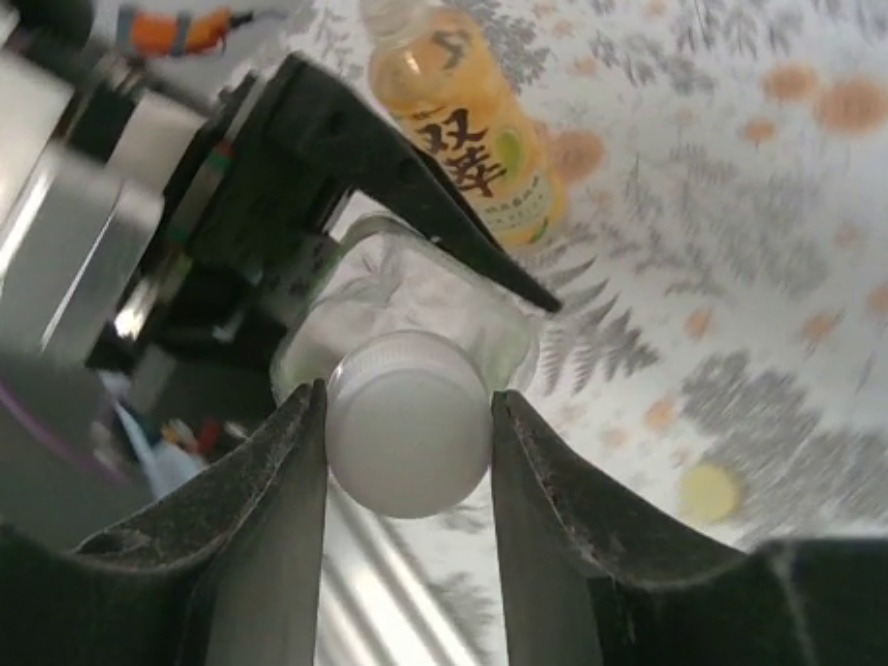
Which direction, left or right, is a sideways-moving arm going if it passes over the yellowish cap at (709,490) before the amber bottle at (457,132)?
left

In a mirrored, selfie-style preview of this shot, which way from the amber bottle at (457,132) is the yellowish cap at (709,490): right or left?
left

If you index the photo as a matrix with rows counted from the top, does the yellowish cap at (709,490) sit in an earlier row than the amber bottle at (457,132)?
no

